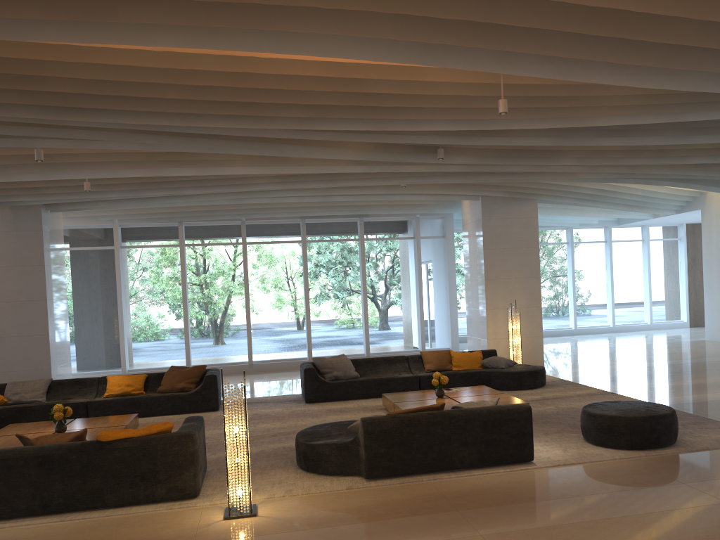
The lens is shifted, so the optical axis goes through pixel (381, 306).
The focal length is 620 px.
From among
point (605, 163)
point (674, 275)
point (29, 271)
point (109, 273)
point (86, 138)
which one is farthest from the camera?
point (674, 275)

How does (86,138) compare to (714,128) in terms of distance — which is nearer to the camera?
(86,138)

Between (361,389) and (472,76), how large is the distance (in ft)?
17.5

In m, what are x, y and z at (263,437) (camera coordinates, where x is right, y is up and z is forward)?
(-1.46, -1.62, 7.69)

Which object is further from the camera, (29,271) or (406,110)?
(29,271)

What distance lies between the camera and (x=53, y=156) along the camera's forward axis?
8296 mm

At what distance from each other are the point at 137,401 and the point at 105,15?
258 inches

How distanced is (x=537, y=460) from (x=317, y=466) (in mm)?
2157

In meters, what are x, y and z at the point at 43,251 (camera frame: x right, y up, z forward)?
(-6.09, 0.98, 11.22)

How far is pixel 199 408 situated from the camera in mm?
9539

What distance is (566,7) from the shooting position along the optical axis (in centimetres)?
476

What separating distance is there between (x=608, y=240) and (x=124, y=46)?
17916mm

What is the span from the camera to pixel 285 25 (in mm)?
4308

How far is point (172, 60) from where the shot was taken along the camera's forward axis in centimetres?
557

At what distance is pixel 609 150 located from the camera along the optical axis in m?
9.30

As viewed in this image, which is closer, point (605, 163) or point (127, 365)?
point (605, 163)

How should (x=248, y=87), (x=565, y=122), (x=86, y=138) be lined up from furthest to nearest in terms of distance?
(x=565, y=122) → (x=86, y=138) → (x=248, y=87)

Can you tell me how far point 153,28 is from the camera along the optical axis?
4265 millimetres

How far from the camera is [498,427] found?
19.5ft

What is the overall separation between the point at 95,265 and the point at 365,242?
612cm

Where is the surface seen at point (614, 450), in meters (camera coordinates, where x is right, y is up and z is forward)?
(2.37, -1.47, 6.36)

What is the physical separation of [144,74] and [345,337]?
32.4ft

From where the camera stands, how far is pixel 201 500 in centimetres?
540
